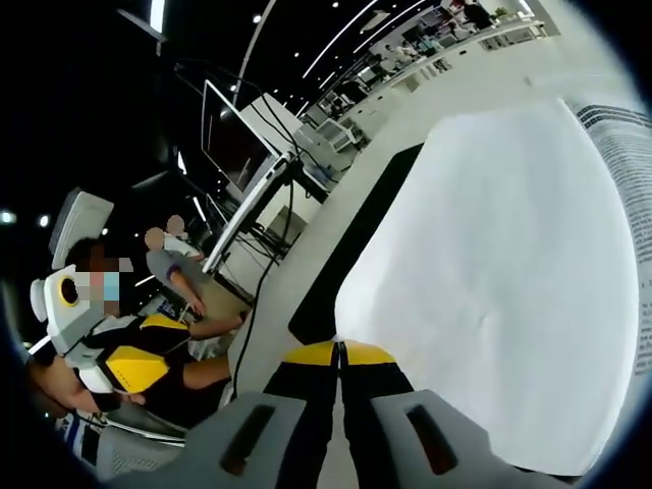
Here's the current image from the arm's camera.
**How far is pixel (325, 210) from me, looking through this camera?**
422 mm

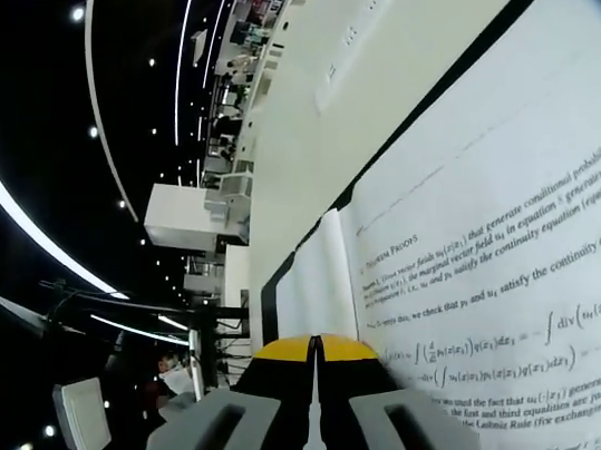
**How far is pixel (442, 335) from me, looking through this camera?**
54 mm

